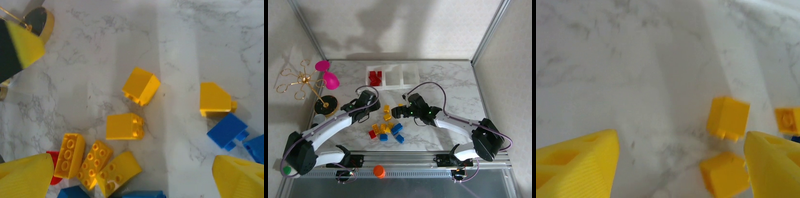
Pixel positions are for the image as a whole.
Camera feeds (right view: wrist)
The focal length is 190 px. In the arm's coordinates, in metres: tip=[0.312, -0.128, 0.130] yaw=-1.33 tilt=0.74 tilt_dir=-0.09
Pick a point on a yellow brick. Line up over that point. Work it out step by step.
Yellow brick: pixel (728, 117)
Where the gripper would land: (650, 125)
Error right in the image ≈ 0.076 m
Error up in the image ≈ 0.009 m
Image right, in the arm's axes = (cos(yaw), sin(yaw)) = (cos(-1.33), sin(-1.33)) = (0.238, -0.971)
Image up, in the arm's axes = (-sin(yaw), cos(yaw)) = (0.971, 0.238)
Move = error right · image right + error up · image up = 0.076 · (0.238, -0.971) + 0.009 · (0.971, 0.238) = (0.027, -0.072) m
New position = tip + move = (0.312, -0.128) + (0.027, -0.072) = (0.339, -0.200) m
Distance to move = √(0.027² + (-0.072)²) = 0.077 m
Already lined up (within 0.02 m)? 0.077 ≥ 0.02, so no
